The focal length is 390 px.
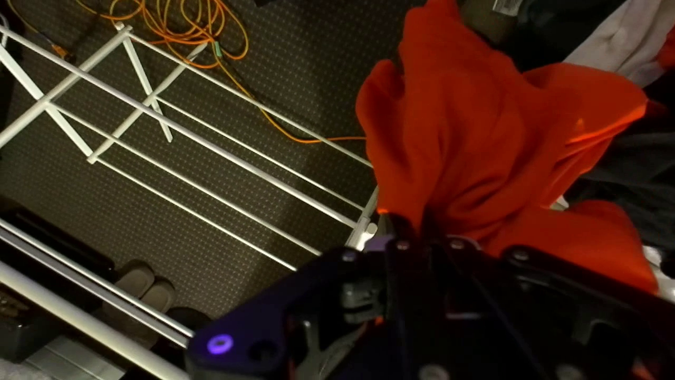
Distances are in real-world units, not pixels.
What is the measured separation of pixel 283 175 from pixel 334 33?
0.471m

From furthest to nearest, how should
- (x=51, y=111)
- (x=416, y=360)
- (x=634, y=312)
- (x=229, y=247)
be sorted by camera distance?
(x=229, y=247)
(x=51, y=111)
(x=634, y=312)
(x=416, y=360)

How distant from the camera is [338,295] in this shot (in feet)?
0.374

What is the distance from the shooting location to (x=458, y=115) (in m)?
0.162

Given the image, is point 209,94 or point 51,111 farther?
point 209,94

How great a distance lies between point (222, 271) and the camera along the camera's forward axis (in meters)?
1.447

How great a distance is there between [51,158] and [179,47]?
0.700 meters

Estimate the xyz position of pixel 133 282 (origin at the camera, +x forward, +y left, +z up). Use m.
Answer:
(1.498, 0.799, -0.353)

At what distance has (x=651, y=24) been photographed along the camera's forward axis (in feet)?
1.375

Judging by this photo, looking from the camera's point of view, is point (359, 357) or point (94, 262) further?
point (94, 262)

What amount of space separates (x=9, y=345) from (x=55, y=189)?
0.560 metres

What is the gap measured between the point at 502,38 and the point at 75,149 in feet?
4.833

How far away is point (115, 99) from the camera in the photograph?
1.335 metres

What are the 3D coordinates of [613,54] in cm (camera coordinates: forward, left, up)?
(43.0, -30.4, 15.2)

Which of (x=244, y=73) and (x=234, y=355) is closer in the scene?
(x=234, y=355)

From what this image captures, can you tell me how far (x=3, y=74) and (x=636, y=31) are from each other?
178.6cm

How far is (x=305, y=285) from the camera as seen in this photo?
10.6cm

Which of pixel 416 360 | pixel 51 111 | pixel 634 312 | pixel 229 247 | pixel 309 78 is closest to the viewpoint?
pixel 416 360

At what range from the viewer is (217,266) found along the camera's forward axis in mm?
1446

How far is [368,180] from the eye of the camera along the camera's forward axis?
1228mm

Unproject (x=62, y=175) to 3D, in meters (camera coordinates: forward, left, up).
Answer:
(1.470, 1.054, 0.059)

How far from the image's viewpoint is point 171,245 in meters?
1.460

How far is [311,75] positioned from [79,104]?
848mm
